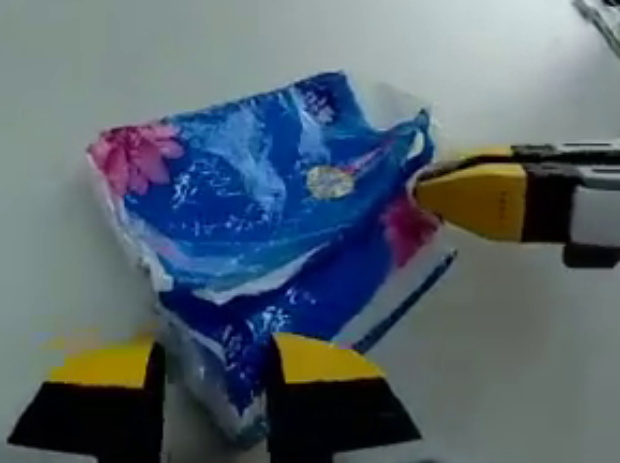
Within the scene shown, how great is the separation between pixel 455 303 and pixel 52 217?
0.573 ft

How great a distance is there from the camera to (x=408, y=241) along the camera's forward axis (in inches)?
7.61

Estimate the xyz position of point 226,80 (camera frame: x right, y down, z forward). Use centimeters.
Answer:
(-3.5, -6.4, 18.2)

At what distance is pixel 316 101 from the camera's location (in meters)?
0.190

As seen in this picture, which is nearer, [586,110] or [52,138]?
[52,138]

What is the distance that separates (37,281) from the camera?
0.391 feet

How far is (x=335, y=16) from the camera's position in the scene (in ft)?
0.789

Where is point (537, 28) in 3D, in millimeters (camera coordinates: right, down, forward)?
(279, -215, 445)

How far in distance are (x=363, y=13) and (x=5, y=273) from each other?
0.241 metres

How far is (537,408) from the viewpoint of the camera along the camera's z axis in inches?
8.52

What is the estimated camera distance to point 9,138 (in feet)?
0.412

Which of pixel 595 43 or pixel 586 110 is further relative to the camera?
pixel 595 43

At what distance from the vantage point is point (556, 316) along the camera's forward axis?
9.88 inches

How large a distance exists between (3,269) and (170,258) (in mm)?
53

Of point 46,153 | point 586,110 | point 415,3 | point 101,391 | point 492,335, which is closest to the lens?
point 101,391

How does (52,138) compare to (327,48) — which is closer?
(52,138)

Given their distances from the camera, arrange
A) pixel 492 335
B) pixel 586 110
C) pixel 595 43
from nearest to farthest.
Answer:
pixel 492 335 < pixel 586 110 < pixel 595 43

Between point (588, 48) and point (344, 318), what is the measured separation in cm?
66.2

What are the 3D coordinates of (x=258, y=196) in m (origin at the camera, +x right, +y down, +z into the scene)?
(-0.017, -0.012, 0.152)

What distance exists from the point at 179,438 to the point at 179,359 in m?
0.026

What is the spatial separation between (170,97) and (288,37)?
0.079 m

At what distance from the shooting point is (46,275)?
0.121 m

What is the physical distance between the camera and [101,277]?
0.429 ft
